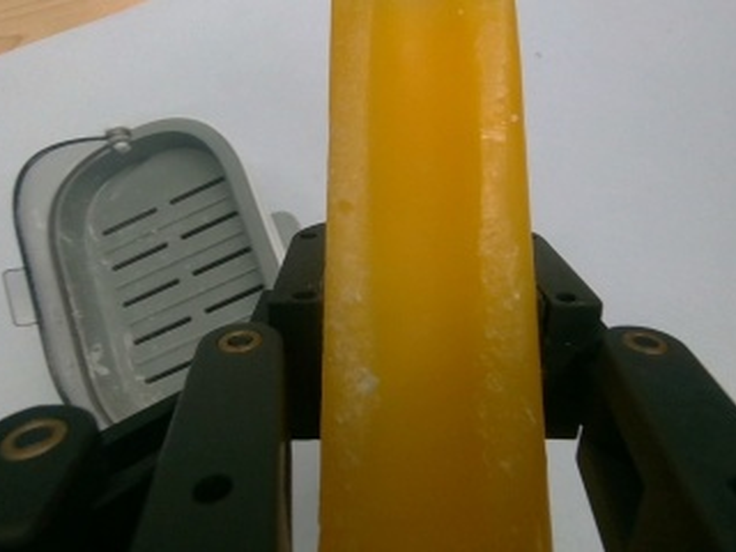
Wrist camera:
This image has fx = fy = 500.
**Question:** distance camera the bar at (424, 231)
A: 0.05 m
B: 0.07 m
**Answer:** B

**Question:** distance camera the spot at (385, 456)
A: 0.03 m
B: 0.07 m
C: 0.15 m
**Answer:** B

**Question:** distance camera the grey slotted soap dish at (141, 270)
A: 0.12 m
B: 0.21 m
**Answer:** B

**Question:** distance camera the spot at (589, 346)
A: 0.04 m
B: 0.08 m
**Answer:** B

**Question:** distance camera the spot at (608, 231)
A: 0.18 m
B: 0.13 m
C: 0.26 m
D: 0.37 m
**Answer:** C

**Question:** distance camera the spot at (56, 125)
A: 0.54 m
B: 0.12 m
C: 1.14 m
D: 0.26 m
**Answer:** D

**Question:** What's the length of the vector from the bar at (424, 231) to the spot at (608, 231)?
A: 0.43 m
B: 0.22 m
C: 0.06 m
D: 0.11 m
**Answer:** B

